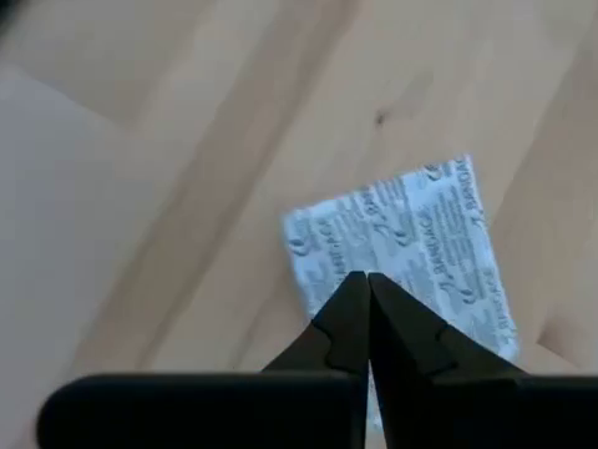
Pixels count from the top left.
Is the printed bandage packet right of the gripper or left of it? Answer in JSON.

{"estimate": "right"}

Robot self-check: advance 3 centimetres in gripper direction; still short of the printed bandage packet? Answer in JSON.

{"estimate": true}

